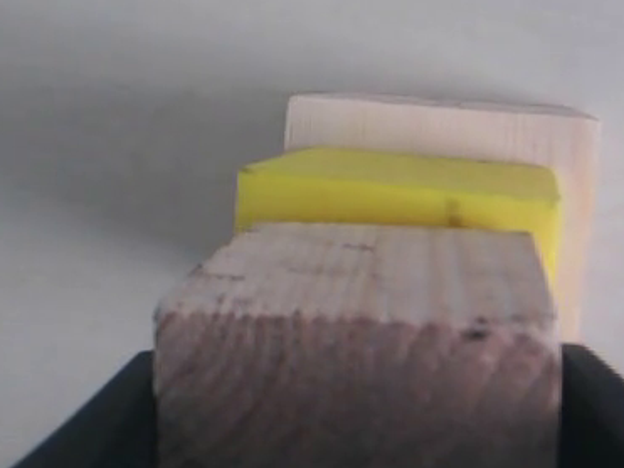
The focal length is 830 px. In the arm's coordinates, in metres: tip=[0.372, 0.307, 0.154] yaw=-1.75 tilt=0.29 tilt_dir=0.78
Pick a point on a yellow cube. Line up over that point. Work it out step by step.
Yellow cube: pixel (317, 186)
Where the gripper would land: (360, 413)
Gap right in the picture ≈ -0.017 m
Gap up in the picture ≈ 0.024 m
Picture right, in the arm's axes = (cos(yaw), sin(yaw)) = (cos(-1.75), sin(-1.75)) = (-0.178, -0.984)
Picture up, in the arm's axes = (-sin(yaw), cos(yaw)) = (0.984, -0.178)
Move = gap right · picture right + gap up · picture up = -0.017 · (-0.178, -0.984) + 0.024 · (0.984, -0.178) = (0.027, 0.012) m
Goal = tip + move = (0.372, 0.307) + (0.027, 0.012) = (0.399, 0.319) m
Length of the move = √(0.027² + 0.012²) = 0.030 m
Already lined up (within 0.02 m)? 0.030 ≥ 0.02, so no
